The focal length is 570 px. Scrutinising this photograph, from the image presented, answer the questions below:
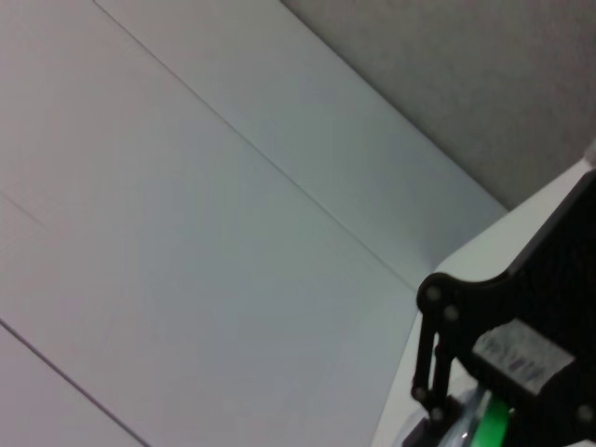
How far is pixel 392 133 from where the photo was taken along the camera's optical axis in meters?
0.870

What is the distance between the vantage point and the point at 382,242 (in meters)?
0.718

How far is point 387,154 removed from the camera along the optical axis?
0.834 metres

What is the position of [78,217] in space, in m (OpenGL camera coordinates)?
(-0.181, 0.007, -0.486)

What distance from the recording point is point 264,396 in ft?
1.644

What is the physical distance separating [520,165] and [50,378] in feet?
2.481

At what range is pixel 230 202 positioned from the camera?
1.968 feet

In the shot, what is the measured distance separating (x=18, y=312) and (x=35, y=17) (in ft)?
1.043

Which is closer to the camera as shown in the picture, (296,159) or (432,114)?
(296,159)

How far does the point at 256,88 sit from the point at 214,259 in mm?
284

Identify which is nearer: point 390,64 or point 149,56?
point 149,56

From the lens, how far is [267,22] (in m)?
0.832

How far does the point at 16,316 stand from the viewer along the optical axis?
0.416m

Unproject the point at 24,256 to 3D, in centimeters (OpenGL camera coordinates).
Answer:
(-20.6, -2.4, -44.3)

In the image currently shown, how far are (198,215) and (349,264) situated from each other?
0.194m

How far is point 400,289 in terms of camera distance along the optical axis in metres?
0.687

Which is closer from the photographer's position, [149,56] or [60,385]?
[60,385]

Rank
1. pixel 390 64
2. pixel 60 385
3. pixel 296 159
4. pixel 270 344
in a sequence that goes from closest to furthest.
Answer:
pixel 60 385
pixel 270 344
pixel 296 159
pixel 390 64

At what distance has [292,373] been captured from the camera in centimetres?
53.1

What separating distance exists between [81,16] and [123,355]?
37.7 centimetres

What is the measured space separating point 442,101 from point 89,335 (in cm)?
66.2

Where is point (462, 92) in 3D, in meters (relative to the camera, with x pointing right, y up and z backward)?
(0.261, 0.204, -0.873)

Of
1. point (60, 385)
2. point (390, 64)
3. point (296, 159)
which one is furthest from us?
point (390, 64)
